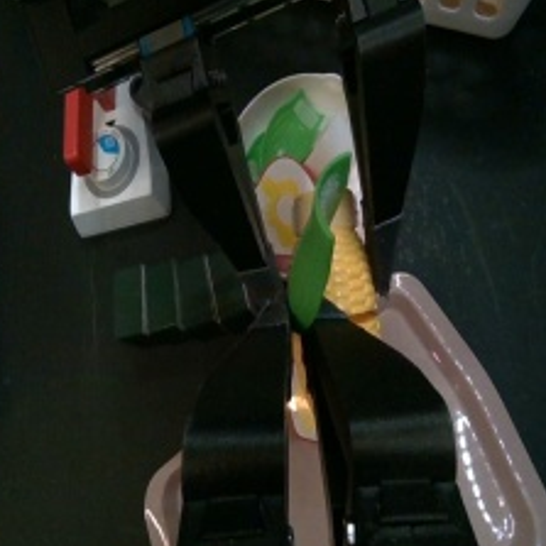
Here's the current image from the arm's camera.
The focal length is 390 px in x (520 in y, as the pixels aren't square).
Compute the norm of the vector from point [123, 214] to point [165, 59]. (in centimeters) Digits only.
18.8
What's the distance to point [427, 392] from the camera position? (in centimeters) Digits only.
7.8
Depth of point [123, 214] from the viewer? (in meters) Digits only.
0.288
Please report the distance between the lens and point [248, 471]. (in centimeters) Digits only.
7.1
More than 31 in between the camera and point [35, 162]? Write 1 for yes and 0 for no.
0
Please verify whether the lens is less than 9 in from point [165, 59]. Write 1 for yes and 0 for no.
1
